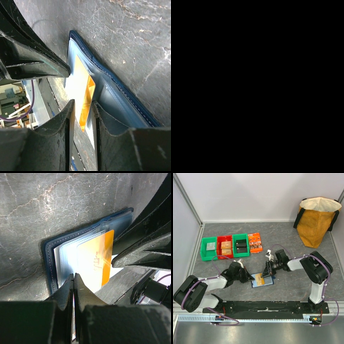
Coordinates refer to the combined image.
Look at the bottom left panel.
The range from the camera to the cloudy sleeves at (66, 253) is 5 inches.
